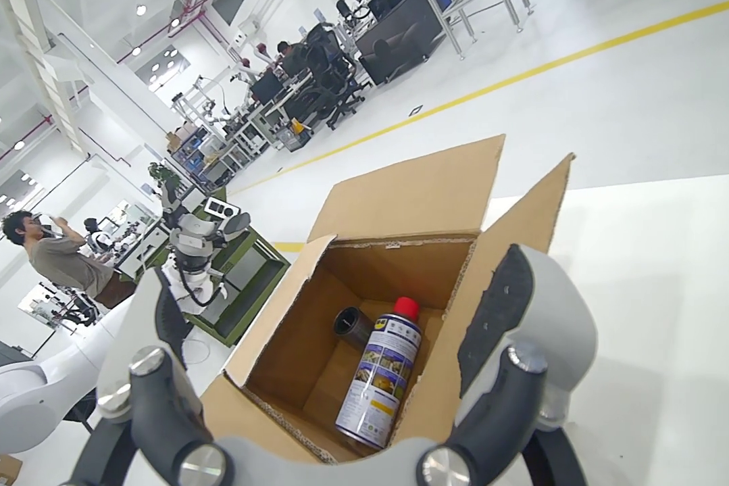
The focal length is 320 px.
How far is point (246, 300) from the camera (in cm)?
184.3
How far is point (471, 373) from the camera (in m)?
0.083
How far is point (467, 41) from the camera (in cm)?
305.3
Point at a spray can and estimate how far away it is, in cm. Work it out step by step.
Location: (380, 380)
Endpoints: (358, 441), (410, 298)
Size in pixels = √((410 − 358)² + (441 − 298)²) = 152 px
Physical size ≈ 19.3 cm
Distance from the camera = focal length × physical size ÷ size in pixels = 320 × 19.3 ÷ 152 = 40.6 cm
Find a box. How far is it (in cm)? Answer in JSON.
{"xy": [404, 204], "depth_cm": 39.2}
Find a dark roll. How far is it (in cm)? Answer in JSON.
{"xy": [350, 320], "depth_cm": 49.0}
